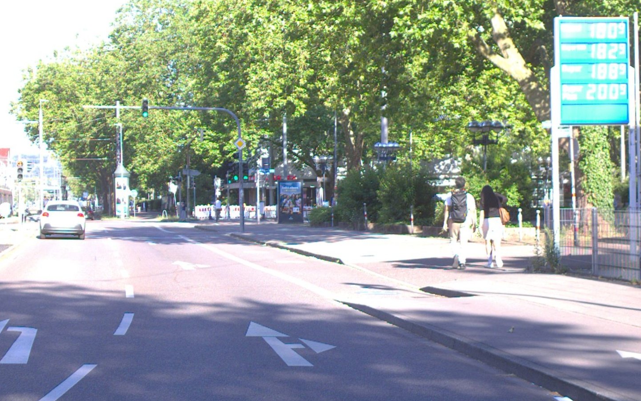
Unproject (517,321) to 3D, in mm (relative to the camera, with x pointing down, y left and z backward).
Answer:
(1285, -2117, -16449)

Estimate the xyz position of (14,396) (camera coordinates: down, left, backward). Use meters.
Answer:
(1.39, 2.18, -10.84)

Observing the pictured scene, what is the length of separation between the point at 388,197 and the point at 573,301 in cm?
4477

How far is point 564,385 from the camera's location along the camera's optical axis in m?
12.3

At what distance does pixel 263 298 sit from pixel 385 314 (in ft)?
7.82

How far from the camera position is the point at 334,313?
19.0 meters

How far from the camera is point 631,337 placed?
1442 centimetres

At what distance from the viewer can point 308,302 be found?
20.6 metres

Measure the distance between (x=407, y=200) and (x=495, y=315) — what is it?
131 ft

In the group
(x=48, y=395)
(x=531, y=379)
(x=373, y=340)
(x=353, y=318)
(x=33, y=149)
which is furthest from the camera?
(x=33, y=149)

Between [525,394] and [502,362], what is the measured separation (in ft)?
7.20

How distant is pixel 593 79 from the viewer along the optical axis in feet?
87.2

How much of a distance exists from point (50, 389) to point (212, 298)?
9212mm

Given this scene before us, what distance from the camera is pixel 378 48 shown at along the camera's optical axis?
1970 inches

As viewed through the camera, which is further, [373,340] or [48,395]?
[373,340]

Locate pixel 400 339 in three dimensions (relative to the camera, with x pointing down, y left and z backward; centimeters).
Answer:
(142, -83, -1572)

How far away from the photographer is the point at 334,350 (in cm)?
1451

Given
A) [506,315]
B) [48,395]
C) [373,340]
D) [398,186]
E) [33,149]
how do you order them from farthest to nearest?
[33,149], [398,186], [506,315], [373,340], [48,395]

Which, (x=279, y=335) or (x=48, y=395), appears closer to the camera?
(x=48, y=395)

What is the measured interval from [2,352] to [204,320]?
163 inches

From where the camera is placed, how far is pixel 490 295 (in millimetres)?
19905

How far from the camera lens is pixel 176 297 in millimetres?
21158
